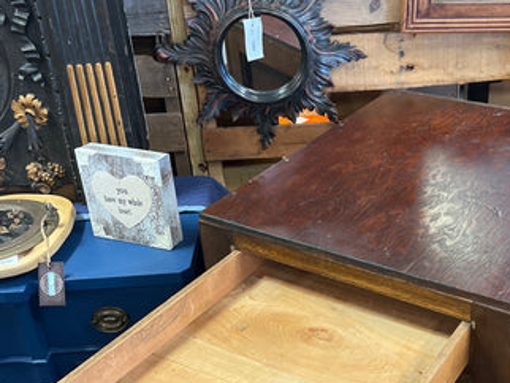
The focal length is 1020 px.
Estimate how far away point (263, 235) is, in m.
1.685
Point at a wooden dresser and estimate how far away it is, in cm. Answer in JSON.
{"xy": [358, 358], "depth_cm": 158.7}
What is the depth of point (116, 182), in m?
1.938
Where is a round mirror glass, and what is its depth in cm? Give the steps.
Location: (262, 57)
Edges: (243, 16), (281, 98)
Apparent size = √((281 − 243)² + (98 − 16)²) = 90 px
Actual size ≈ 20.6 cm
Depth = focal length × actual size ÷ apparent size = 1020 × 20.6 ÷ 90 = 233.5 cm
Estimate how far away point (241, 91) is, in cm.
230.8
